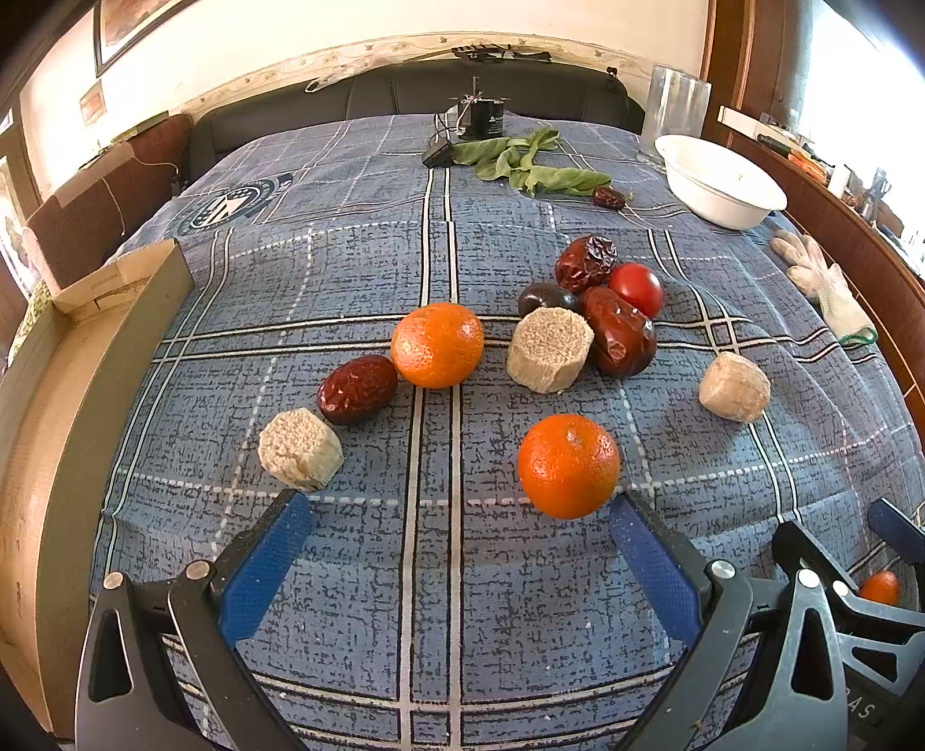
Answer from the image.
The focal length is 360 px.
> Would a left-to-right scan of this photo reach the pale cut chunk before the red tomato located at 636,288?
yes
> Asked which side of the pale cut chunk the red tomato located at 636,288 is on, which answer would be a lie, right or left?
left
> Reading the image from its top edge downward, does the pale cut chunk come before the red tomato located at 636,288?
no
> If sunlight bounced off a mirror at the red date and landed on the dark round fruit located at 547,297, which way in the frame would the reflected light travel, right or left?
right
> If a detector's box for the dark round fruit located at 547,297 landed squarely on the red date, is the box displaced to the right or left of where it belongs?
left
